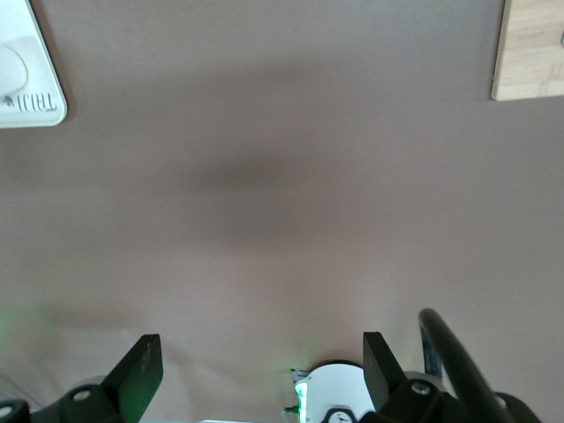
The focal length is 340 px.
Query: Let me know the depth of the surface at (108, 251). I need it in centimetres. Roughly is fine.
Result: 62
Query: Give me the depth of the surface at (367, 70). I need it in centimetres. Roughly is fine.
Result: 41
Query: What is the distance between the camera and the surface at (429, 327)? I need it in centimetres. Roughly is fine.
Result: 11
